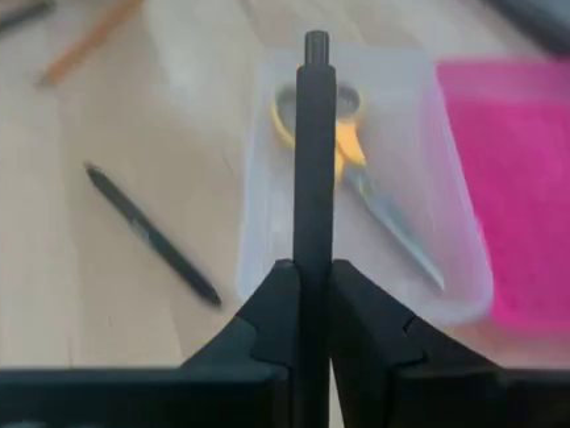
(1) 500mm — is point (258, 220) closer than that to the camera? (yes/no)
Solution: Yes
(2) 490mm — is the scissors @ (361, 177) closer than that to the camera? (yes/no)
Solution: Yes
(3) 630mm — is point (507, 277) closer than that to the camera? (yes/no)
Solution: Yes
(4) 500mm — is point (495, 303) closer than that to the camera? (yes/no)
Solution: Yes
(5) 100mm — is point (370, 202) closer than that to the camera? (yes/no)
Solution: No
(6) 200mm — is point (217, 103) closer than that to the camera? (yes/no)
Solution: No
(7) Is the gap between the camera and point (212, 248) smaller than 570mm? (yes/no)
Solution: Yes
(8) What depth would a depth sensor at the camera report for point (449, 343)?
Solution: Roughly 67mm from the viewpoint.
